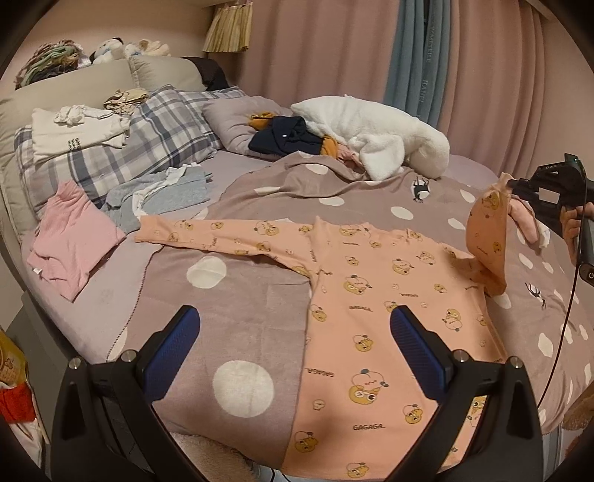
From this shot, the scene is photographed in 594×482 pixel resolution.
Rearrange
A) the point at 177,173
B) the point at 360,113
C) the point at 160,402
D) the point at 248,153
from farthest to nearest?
the point at 248,153 > the point at 360,113 > the point at 177,173 > the point at 160,402

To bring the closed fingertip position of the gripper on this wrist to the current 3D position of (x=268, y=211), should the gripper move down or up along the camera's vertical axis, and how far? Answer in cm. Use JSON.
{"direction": "up", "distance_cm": 10.4}

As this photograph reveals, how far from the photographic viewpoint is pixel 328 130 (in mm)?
706

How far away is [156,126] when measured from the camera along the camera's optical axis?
504 millimetres

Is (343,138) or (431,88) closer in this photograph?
(343,138)

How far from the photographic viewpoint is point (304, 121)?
72.8cm

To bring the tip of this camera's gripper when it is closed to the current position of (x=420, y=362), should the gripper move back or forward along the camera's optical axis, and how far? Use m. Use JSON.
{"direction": "back", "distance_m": 0.057}

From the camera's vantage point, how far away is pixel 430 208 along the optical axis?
24.13 inches

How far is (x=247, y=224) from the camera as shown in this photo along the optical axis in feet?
1.420

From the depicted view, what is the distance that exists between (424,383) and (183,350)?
0.341ft

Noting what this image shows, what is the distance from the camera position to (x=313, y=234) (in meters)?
0.416

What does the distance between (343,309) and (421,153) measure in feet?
1.999

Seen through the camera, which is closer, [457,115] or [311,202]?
[311,202]

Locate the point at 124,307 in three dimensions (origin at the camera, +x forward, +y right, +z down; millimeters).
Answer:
(244, -245, 90)

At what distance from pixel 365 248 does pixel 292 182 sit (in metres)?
0.270

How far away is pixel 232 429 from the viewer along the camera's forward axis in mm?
164

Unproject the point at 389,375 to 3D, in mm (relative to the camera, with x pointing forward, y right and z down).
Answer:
(218, 106, 154)

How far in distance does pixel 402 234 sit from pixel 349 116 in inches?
18.09

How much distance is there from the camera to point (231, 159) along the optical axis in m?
0.744

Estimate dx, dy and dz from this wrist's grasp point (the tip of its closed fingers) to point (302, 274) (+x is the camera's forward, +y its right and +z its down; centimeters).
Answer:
(21.8, 0.6, 1.4)

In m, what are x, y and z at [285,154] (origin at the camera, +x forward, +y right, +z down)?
(0.714, -0.042, -0.293)

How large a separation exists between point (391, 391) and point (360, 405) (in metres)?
0.042

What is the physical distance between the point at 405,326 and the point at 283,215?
40.9 cm

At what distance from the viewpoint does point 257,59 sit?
115.3 cm

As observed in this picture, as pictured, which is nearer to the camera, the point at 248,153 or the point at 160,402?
the point at 160,402

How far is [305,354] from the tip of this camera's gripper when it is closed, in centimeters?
13.6

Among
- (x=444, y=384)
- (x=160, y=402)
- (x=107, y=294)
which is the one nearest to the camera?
(x=444, y=384)
